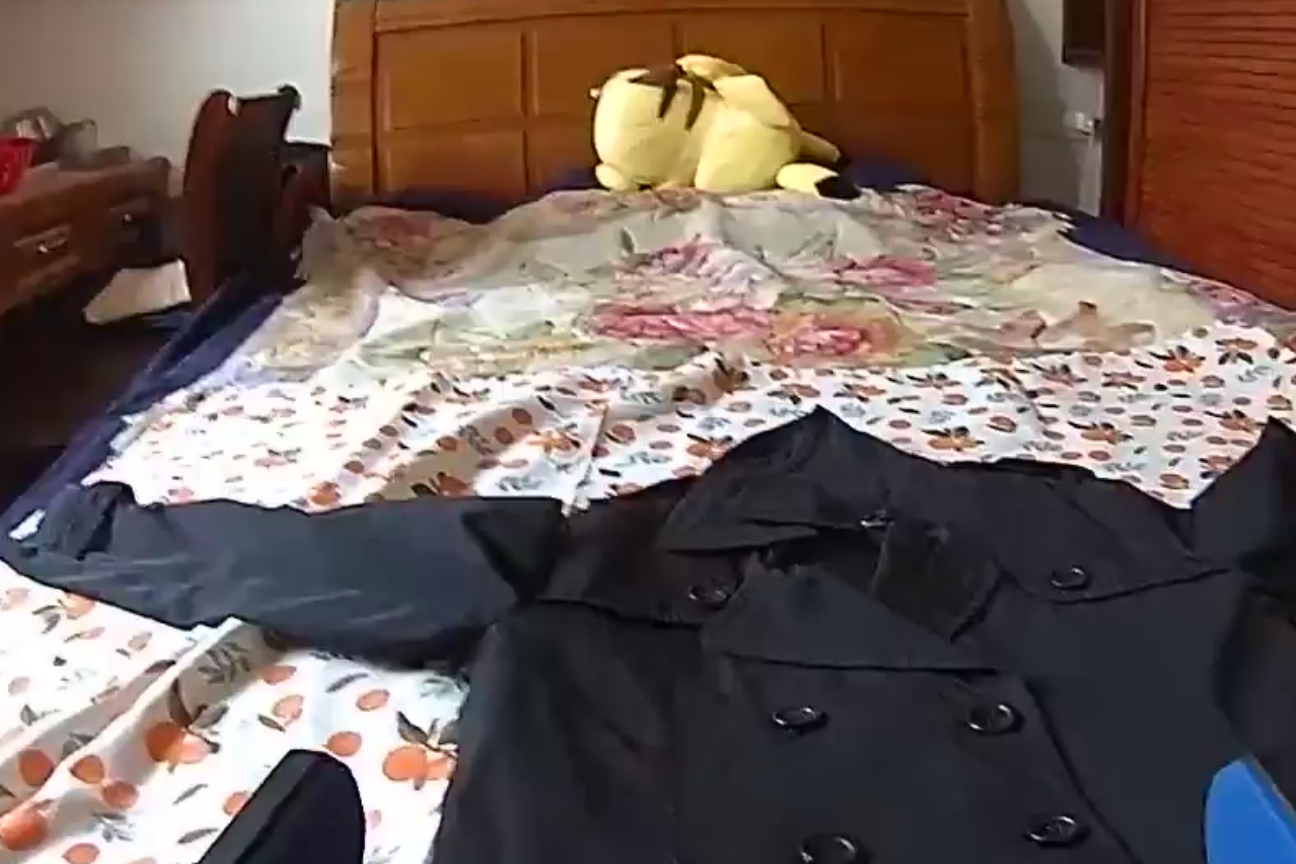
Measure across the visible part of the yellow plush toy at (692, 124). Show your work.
Physical size ≈ 36.8 cm
Edge pixels: (594, 124), (797, 124)
Size in the image = 797 - 594 = 203 px
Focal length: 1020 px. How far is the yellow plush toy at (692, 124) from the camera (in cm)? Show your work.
Distance from the camera = focal length · physical size / size in the image = 1020 · 36.8 / 203 = 184.9 cm
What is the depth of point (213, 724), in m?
0.46
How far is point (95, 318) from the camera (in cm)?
144.5
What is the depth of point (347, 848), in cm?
10.9
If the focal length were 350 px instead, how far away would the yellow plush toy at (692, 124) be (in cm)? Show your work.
Distance from the camera = focal length · physical size / size in the image = 350 · 36.8 / 203 = 63.4 cm
